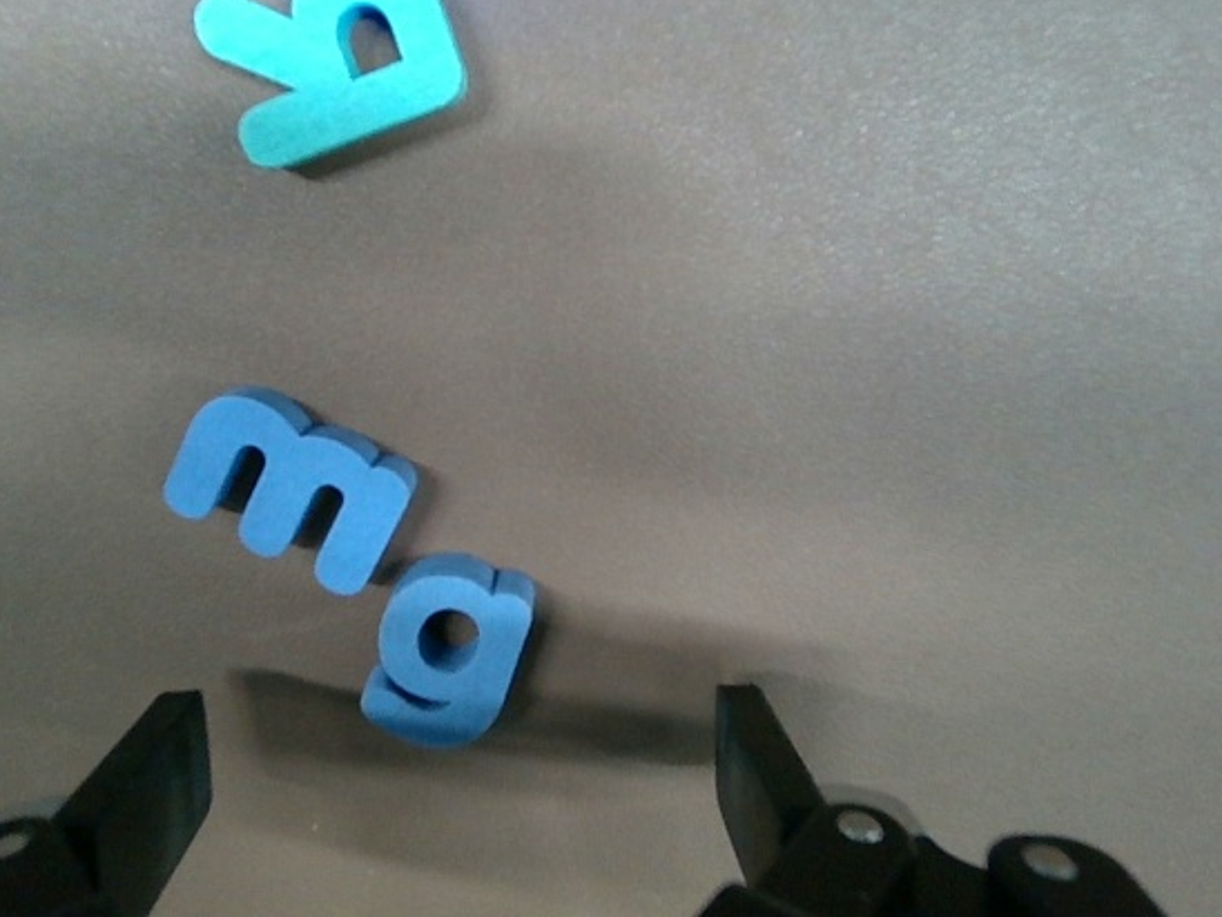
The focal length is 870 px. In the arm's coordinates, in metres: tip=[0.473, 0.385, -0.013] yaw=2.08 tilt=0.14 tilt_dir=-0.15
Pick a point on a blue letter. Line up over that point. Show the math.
Blue letter: pixel (433, 692)
Where the gripper would land: (463, 699)
Gap right in the picture ≈ -0.002 m
Gap up in the picture ≈ 0.013 m
Picture right, in the arm's axes = (cos(yaw), sin(yaw)) = (cos(2.08), sin(2.08)) = (-0.487, 0.873)
Picture up, in the arm's axes = (-sin(yaw), cos(yaw)) = (-0.873, -0.487)
Move = gap right × picture right + gap up × picture up = -0.002 × (-0.487, 0.873) + 0.013 × (-0.873, -0.487) = (-0.010, -0.008) m
Target = tip + move = (0.473, 0.385) + (-0.010, -0.008) = (0.463, 0.377) m
Length of the move = √((-0.010)² + (-0.008)²) = 0.013 m
Lined up to begin with (within 0.02 m)? 0.013 < 0.02, so yes
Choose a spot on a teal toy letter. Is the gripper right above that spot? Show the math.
Teal toy letter: pixel (333, 103)
Where the gripper would land: (463, 699)
Gap right in the picture ≈ -0.013 m
Gap up in the picture ≈ 0.107 m
Picture right, in the arm's axes = (cos(yaw), sin(yaw)) = (cos(2.08), sin(2.08)) = (-0.487, 0.873)
Picture up, in the arm's axes = (-sin(yaw), cos(yaw)) = (-0.873, -0.487)
Move = gap right × picture right + gap up × picture up = -0.013 × (-0.487, 0.873) + 0.107 × (-0.873, -0.487) = (-0.087, -0.063) m
Target = tip + move = (0.473, 0.385) + (-0.087, -0.063) = (0.386, 0.322) m
Length of the move = √((-0.087)² + (-0.063)²) = 0.107 m
Lined up (within 0.02 m)? 0.107 ≥ 0.02, so no
